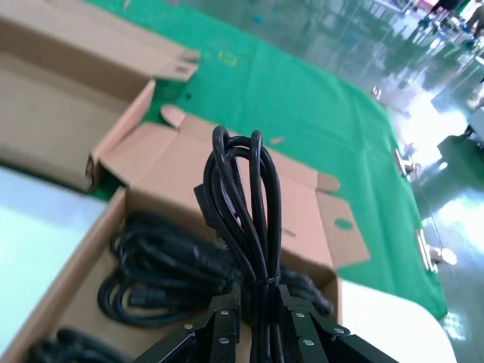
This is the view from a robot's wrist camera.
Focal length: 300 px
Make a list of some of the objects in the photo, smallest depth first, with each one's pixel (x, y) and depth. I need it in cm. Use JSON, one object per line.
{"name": "open cardboard box", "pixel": [162, 166], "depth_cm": 34.7}
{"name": "open cardboard box", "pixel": [76, 78], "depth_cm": 43.0}
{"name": "green cloth", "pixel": [242, 83], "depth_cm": 60.1}

